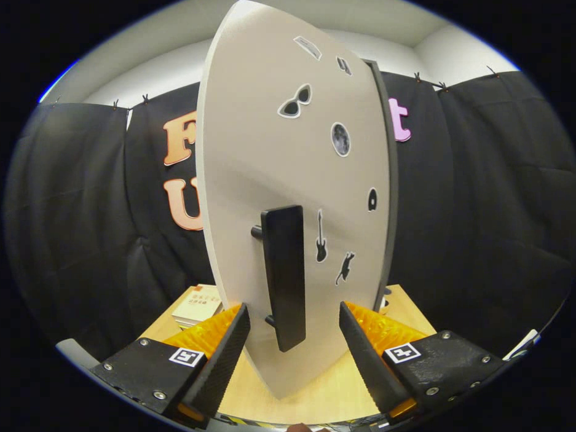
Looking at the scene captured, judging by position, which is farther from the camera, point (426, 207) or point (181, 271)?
point (181, 271)

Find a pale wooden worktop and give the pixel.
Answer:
(323,396)

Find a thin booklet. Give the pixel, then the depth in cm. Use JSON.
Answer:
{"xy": [198, 306], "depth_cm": 60.0}

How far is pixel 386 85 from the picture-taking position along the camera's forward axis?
70.5 cm

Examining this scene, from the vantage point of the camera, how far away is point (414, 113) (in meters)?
0.720

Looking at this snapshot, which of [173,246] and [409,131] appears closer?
[409,131]

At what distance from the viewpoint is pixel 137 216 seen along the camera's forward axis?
85.9cm

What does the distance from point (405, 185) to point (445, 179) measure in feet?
0.846

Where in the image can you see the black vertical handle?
[284,276]

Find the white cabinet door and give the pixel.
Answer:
[286, 178]

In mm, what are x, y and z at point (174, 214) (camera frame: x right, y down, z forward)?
(-559, -15, 880)

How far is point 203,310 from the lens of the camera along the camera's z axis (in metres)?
0.581

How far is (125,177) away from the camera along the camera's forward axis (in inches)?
32.46

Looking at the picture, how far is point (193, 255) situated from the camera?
0.916 metres

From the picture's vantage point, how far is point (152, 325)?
1.841 feet

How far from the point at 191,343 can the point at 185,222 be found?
915 mm

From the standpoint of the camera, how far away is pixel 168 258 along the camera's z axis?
0.931m

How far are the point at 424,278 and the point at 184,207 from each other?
4.263 ft

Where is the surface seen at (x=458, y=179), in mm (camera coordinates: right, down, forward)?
(858, -223, 730)

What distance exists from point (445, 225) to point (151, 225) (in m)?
1.523
